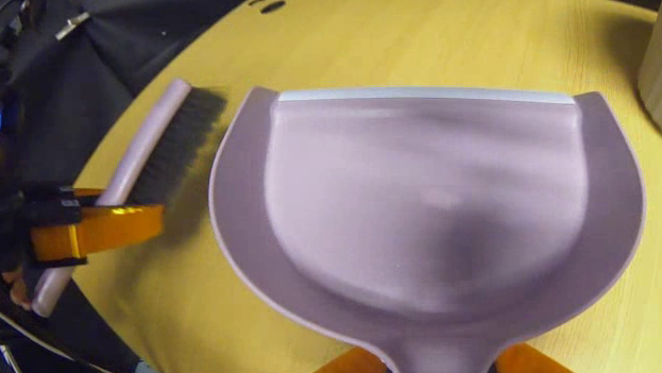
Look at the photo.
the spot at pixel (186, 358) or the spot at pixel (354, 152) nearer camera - the spot at pixel (354, 152)
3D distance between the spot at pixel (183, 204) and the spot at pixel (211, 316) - 14.3 centimetres
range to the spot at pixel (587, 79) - 27.1 centimetres
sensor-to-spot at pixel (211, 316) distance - 27.8 centimetres
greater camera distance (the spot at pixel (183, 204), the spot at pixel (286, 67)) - the spot at pixel (286, 67)
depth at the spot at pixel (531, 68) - 30.2 centimetres
